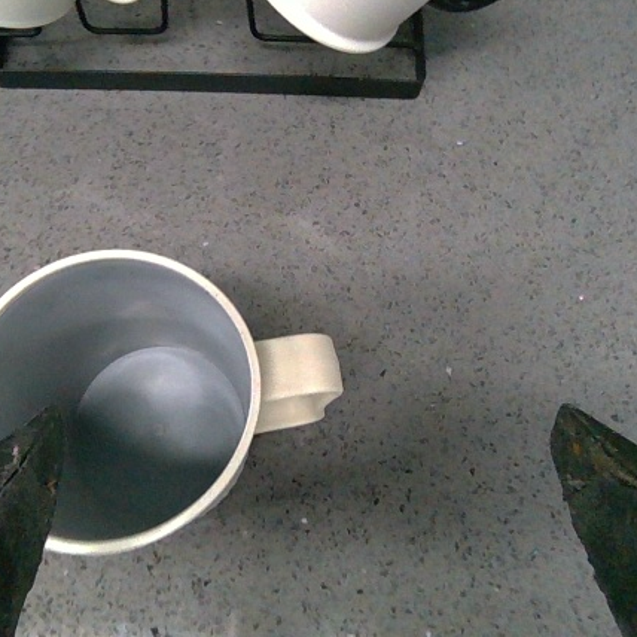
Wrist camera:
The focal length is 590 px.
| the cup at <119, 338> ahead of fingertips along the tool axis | 118 millimeters |
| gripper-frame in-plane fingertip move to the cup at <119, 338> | 59 millimeters left / 66 millimeters down |
